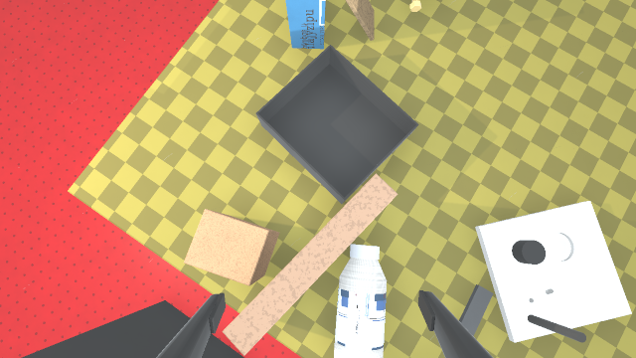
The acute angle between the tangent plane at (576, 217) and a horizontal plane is 0 degrees.
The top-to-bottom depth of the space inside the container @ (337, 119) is 37 millimetres.
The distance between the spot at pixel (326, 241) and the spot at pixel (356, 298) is 96 millimetres.
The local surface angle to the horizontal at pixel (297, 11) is 90 degrees.
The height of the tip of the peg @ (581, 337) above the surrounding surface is 67 millimetres.
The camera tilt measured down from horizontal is 80 degrees.
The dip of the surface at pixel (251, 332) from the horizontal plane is 0 degrees.
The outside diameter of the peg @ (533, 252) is 24 millimetres.
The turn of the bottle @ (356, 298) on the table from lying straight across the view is 85 degrees.
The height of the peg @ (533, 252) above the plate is 18 millimetres.
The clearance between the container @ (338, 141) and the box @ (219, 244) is 71 millimetres.
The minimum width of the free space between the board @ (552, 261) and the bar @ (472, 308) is 5 millimetres.
